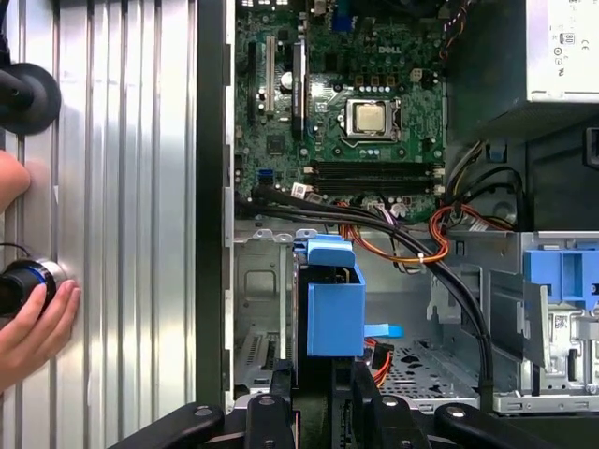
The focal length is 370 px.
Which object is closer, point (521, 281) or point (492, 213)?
point (521, 281)

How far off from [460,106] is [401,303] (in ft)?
0.78

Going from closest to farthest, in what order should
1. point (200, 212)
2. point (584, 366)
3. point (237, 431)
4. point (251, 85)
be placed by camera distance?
point (237, 431)
point (200, 212)
point (584, 366)
point (251, 85)

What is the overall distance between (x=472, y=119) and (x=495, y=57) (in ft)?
0.20

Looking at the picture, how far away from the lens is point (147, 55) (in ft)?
1.43

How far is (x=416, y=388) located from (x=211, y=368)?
0.18 meters

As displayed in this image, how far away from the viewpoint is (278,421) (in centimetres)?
9.7

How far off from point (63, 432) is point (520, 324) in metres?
0.50

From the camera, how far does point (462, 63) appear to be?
403 mm

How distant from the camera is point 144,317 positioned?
1.427ft

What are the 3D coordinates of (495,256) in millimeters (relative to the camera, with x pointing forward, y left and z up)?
(324, -172, -24)

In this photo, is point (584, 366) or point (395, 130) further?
point (395, 130)

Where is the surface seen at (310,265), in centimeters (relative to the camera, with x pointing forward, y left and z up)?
(13.2, -0.4, -1.3)

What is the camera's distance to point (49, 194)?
43.2cm

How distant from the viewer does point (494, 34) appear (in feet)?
1.11

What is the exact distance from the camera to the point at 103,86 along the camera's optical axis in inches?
17.12

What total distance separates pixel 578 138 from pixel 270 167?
314mm

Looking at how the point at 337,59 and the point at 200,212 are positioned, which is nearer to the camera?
the point at 200,212

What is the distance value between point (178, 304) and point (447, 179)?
0.35 meters

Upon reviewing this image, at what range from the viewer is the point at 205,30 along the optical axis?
268 mm

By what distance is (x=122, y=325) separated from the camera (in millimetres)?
438

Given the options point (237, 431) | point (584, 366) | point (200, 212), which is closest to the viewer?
point (237, 431)

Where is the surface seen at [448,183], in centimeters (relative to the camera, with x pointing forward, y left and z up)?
(42.6, -17.1, 5.2)
